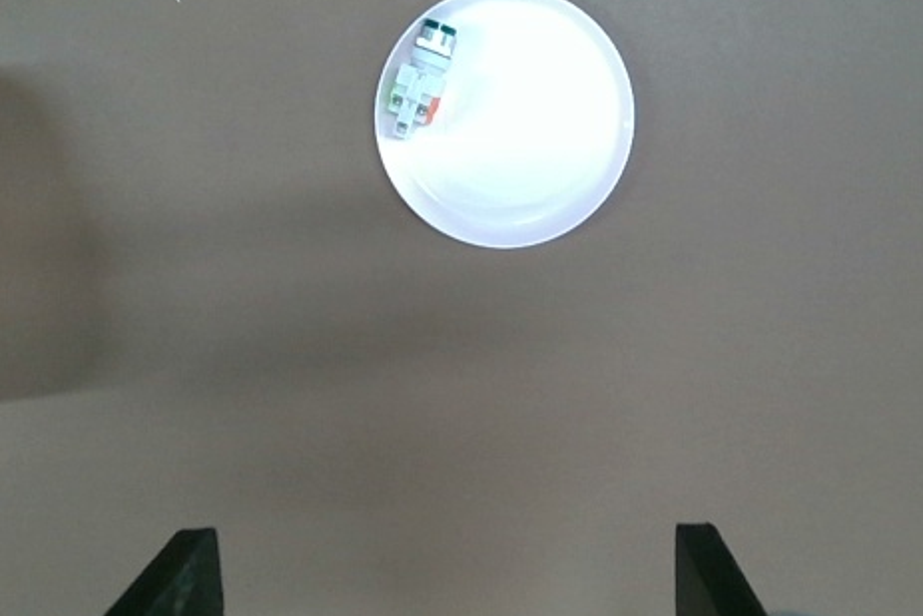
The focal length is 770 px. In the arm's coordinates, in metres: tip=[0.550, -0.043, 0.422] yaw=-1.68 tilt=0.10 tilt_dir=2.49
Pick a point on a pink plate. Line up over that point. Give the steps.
Pink plate: pixel (535, 160)
Where the gripper would land: (508, 226)
Offset right in the image ≈ 0.020 m
Offset up in the image ≈ 0.047 m
Image right, in the arm's axes = (cos(yaw), sin(yaw)) = (cos(-1.68), sin(-1.68)) = (-0.109, -0.994)
Image up, in the arm's axes = (-sin(yaw), cos(yaw)) = (0.994, -0.109)
Move = offset right * image right + offset up * image up = 0.020 * (-0.109, -0.994) + 0.047 * (0.994, -0.109) = (0.045, -0.025) m
New position = tip + move = (0.550, -0.043) + (0.045, -0.025) = (0.595, -0.068) m
Length of the move = sqrt(0.045^2 + (-0.025)^2) = 0.051 m
Already lined up (within 0.02 m)? 0.051 >= 0.02, so no
